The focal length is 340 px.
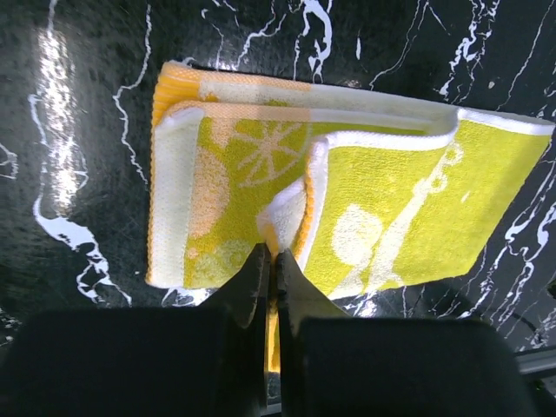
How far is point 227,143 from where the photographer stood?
0.547ft

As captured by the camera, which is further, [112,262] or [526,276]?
[526,276]

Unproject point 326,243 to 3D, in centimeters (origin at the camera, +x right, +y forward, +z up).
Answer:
(2.7, 19.4, -1.8)

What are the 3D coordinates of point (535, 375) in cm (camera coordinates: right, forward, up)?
(35.8, 46.8, -22.9)

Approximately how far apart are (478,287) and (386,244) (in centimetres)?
17.2

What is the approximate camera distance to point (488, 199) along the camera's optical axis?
23.5cm

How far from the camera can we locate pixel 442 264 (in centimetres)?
25.7

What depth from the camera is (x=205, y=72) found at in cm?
15.7

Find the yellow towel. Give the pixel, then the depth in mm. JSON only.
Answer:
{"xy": [400, 200], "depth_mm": 203}

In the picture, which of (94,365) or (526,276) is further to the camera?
(526,276)

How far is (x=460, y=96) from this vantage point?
8.39 inches

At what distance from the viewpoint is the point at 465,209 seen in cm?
23.4

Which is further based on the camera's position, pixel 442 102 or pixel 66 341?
pixel 442 102

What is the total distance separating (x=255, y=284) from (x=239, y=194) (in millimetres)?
89

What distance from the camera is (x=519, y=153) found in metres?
0.22

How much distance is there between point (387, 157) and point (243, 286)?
0.12m

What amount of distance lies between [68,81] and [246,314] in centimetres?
13.5

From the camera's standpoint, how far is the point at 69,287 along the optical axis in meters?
0.19
